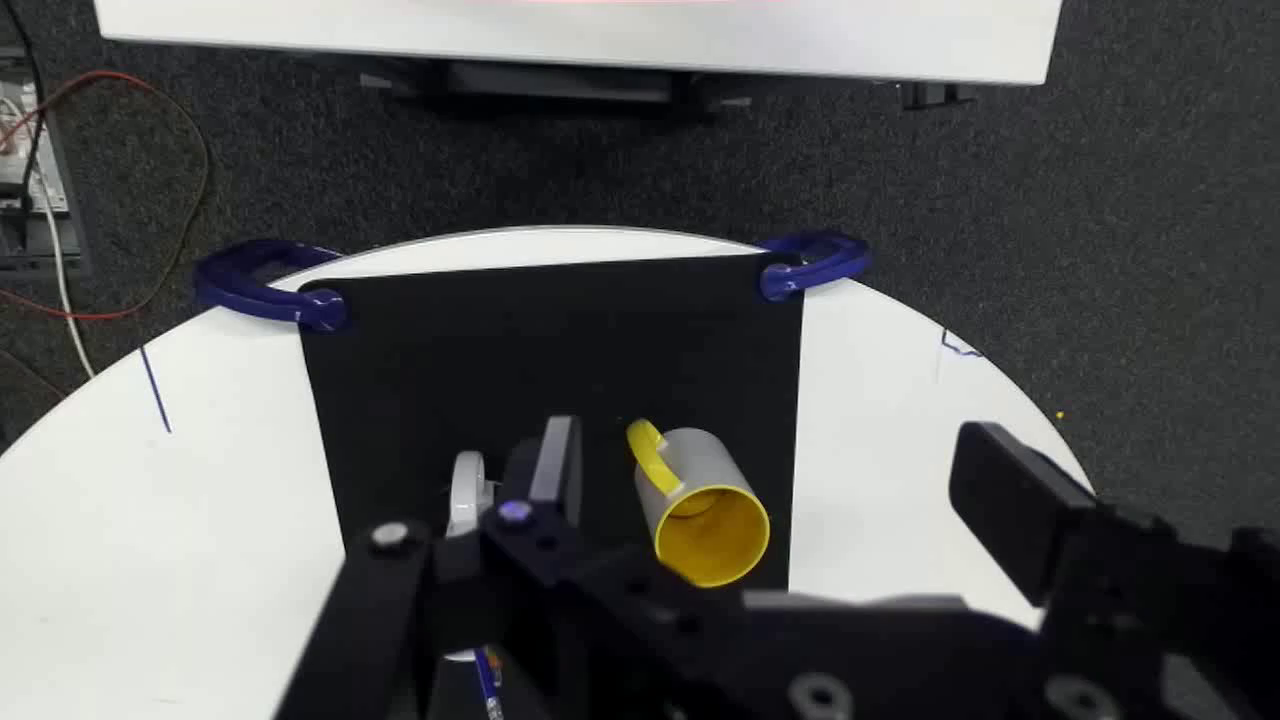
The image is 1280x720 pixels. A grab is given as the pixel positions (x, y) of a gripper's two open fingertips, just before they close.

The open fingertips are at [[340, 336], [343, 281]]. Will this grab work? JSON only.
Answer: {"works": false, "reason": "slips"}

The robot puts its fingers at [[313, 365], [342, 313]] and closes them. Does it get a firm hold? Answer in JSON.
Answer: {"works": false, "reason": "slips"}

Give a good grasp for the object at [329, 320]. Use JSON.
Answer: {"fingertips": [[269, 324], [274, 269]]}

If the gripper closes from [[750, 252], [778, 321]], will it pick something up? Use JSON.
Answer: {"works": false, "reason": "slips"}

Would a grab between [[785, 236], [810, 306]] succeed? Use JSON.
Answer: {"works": true}

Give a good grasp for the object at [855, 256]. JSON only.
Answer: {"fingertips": [[811, 243], [818, 292]]}

